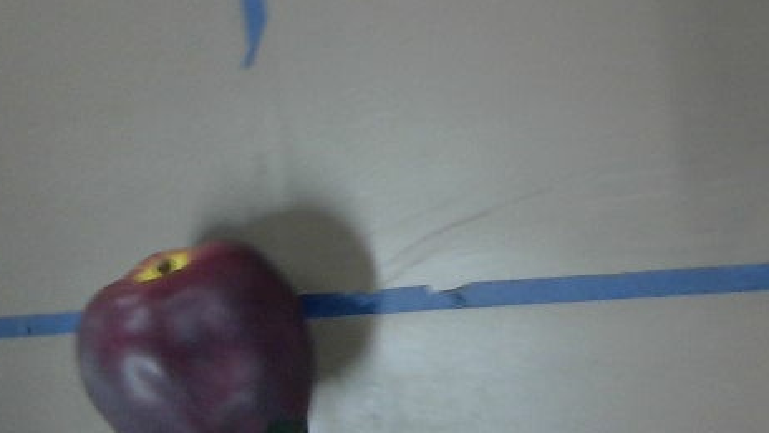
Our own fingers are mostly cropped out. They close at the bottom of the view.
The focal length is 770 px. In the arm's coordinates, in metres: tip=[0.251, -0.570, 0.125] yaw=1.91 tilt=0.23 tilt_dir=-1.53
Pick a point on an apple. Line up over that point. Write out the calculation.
Apple: pixel (193, 345)
Going straight down, the gripper lands at: (592, 291)
Offset right in the picture ≈ -0.136 m
Offset up in the picture ≈ -0.012 m
Picture right, in the arm's axes = (cos(yaw), sin(yaw)) = (cos(1.91), sin(1.91)) = (-0.333, 0.943)
Picture up, in the arm's axes = (-sin(yaw), cos(yaw)) = (-0.943, -0.333)
Move = offset right × picture right + offset up × picture up = -0.136 × (-0.333, 0.943) + (-0.012) × (-0.943, -0.333) = (0.057, -0.124) m
New position = tip + move = (0.251, -0.570) + (0.057, -0.124) = (0.308, -0.694) m
Length of the move = √(0.057² + (-0.124)²) = 0.136 m
Lined up already (within 0.02 m)? 0.136 ≥ 0.02, so no
